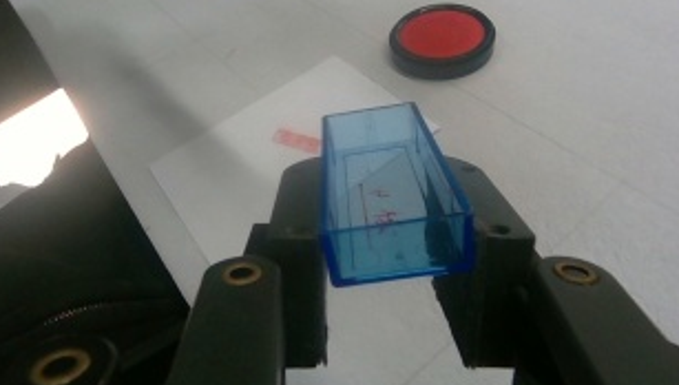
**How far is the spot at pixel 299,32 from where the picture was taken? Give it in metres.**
Around 0.365 m.

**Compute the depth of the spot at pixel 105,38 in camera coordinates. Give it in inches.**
Somewhere near 16.0 in.

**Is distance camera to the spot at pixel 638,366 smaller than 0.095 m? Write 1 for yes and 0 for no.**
1

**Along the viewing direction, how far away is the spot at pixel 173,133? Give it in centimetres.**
About 31.6 cm from the camera.

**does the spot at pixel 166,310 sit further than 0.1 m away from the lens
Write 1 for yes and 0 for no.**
1

